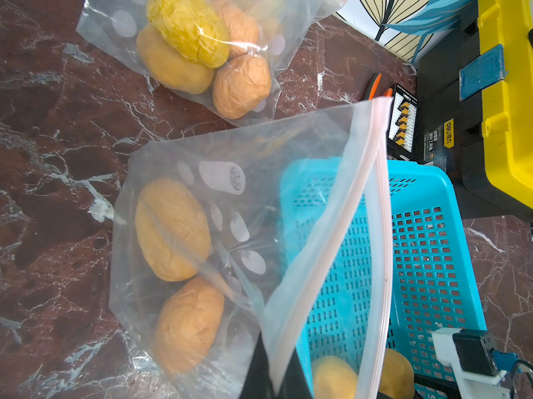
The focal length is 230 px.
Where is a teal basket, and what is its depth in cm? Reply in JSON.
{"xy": [437, 299], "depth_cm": 32.1}
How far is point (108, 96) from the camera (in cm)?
27.5
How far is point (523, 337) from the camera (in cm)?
47.4
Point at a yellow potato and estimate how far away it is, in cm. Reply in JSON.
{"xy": [186, 76], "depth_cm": 26.9}
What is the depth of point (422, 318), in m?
0.333
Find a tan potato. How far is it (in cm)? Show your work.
Pixel: (192, 311)
Edges: (159, 316), (215, 336)
Apparent size = sqrt((215 - 159)^2 + (336 - 316)^2) = 59 px
Physical size ≈ 5.4 cm
Distance from the camera = focal length * physical size / apparent size = 230 * 5.4 / 59 = 21.1 cm
